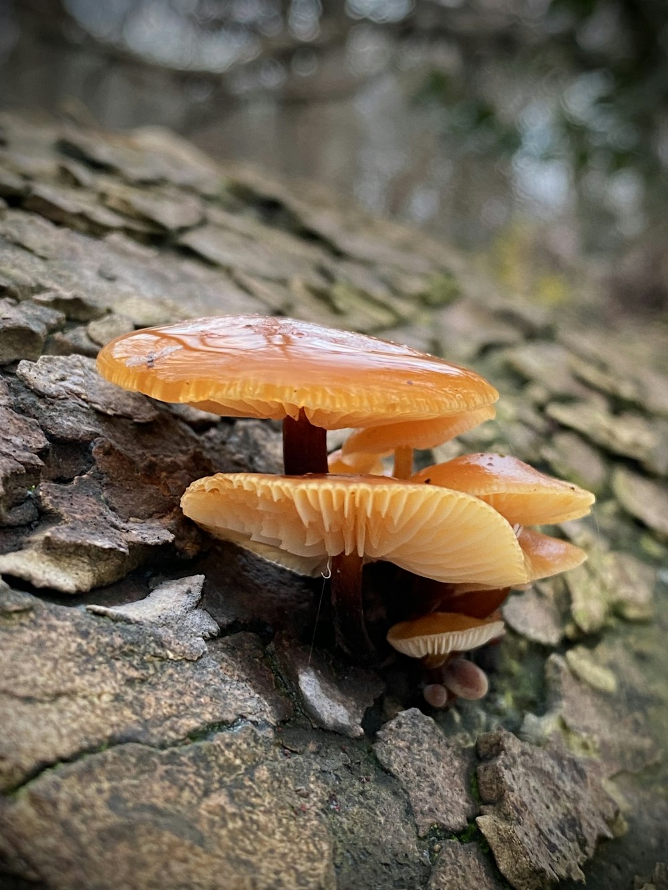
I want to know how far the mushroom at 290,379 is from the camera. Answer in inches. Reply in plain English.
Maybe 3.5 in.

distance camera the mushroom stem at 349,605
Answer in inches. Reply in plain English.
It's roughly 4.3 in from the lens.

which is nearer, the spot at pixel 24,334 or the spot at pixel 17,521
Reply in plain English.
It looks like the spot at pixel 17,521 is nearer.

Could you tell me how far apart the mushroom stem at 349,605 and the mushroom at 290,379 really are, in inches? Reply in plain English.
1.4 in or so.

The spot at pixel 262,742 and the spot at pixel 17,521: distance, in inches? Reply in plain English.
Best guess: 1.6 in.

